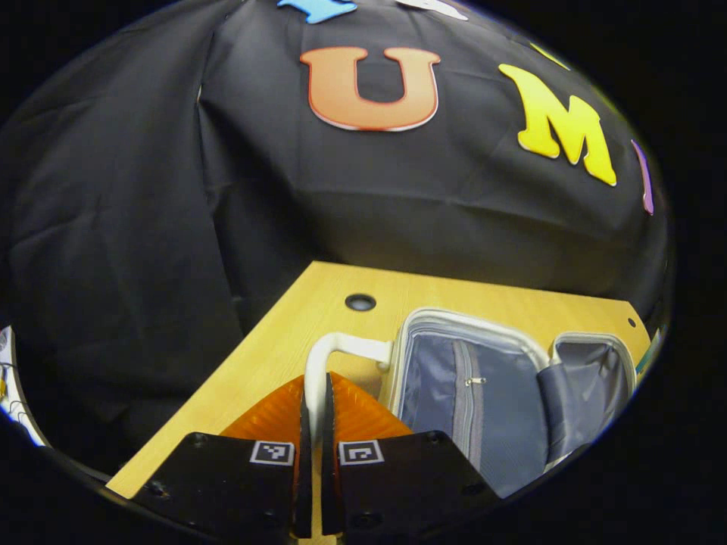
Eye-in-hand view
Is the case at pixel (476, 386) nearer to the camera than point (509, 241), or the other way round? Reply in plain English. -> Of point (509, 241) and the case at pixel (476, 386), the camera is closer to the case at pixel (476, 386).
